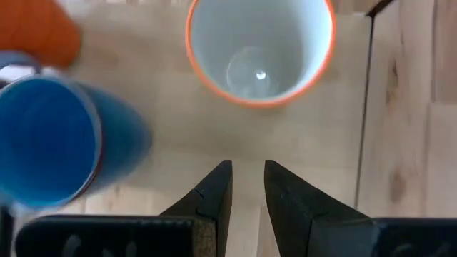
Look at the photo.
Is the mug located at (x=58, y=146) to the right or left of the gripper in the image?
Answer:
left
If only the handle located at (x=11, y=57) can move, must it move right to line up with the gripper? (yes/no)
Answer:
yes
